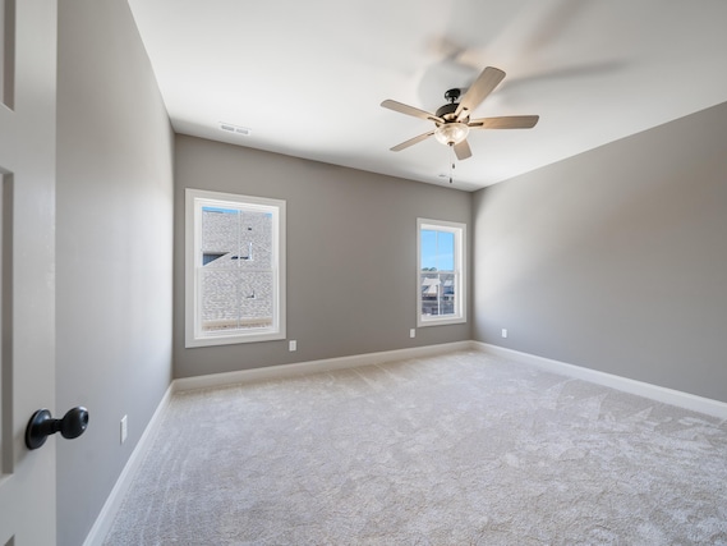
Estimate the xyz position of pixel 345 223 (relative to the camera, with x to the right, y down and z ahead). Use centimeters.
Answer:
(-23, -68, 417)

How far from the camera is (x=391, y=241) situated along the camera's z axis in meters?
4.49

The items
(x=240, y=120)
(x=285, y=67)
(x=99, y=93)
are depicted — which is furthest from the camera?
(x=240, y=120)

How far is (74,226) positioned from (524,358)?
188 inches

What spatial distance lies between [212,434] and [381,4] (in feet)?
10.3

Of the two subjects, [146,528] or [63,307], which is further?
[146,528]

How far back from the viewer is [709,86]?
2.30 meters

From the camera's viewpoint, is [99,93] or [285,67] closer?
[99,93]

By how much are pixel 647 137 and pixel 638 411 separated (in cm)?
270

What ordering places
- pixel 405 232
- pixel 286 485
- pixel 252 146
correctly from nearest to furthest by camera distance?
1. pixel 286 485
2. pixel 252 146
3. pixel 405 232

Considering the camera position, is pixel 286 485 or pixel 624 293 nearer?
pixel 286 485

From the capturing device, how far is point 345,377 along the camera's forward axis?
368 cm

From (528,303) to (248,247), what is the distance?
3840 mm

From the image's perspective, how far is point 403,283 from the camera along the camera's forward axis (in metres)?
4.58

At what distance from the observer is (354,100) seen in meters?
2.67

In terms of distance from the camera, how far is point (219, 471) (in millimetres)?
1949

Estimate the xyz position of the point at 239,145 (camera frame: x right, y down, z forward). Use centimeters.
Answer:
(-143, -148, 356)

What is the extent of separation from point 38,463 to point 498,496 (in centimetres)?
197

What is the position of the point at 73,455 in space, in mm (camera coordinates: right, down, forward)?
(-1156, 732, 1255)

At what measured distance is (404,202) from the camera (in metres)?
4.62

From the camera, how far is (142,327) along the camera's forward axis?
2.17 m

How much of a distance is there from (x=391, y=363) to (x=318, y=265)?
172 centimetres

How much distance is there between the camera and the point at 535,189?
4124 millimetres
